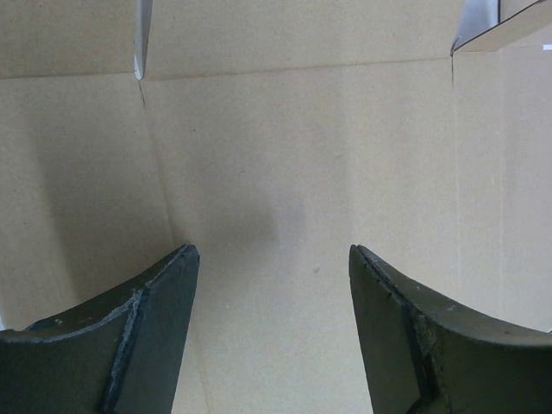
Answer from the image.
The distance from the camera to point (265, 78) is 0.161 meters.
Between point (233, 54) and point (75, 239), the object deeper in the scene is point (233, 54).
The z-distance from the camera to point (480, 188) is 0.255 meters.
The z-distance from the camera to point (110, 47) is 0.128 meters.
Comparing point (293, 287) with point (131, 47), the nearer to the camera is point (131, 47).
